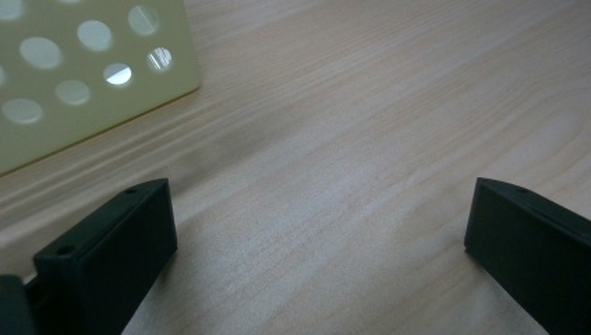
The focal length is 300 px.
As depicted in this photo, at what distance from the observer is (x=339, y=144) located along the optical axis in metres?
0.117

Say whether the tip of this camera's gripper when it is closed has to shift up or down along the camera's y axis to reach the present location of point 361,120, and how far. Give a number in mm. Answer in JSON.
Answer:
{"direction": "up", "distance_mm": 27}

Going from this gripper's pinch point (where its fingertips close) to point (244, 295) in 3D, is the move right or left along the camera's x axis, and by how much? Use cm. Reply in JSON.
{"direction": "left", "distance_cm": 2.4}

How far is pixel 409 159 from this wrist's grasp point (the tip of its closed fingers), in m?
0.035

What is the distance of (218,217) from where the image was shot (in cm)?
10.1

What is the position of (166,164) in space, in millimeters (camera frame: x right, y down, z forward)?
(-48, -2, 112)

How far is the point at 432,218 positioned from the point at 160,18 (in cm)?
11.2

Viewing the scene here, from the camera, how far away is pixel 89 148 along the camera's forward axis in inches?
4.52

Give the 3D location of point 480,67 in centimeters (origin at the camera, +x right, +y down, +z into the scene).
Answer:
(8.8, -4.8, 14.3)

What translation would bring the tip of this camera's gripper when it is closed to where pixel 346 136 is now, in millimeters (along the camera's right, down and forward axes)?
(10, -20, 6)

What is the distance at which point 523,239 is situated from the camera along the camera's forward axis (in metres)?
0.070

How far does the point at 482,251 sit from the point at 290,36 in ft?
0.417

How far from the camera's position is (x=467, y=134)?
4.75 inches

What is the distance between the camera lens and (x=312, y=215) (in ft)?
0.332

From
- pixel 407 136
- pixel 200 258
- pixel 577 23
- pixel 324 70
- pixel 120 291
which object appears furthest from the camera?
pixel 577 23

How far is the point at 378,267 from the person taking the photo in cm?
9.2

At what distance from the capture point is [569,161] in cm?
11.4

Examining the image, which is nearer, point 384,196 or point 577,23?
point 384,196

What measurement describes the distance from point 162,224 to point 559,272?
89 millimetres

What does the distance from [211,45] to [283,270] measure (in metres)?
0.115

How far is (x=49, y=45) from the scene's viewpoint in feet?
0.282

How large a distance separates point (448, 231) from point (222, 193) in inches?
3.02

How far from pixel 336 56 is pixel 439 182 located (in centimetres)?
7.7

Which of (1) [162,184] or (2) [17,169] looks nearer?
(1) [162,184]

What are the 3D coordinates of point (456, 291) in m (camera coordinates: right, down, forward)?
(0.048, 0.036, 0.089)

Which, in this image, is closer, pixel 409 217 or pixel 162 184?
pixel 162 184

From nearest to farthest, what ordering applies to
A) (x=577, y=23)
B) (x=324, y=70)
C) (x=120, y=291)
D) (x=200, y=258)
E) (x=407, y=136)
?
(x=120, y=291) → (x=200, y=258) → (x=407, y=136) → (x=324, y=70) → (x=577, y=23)
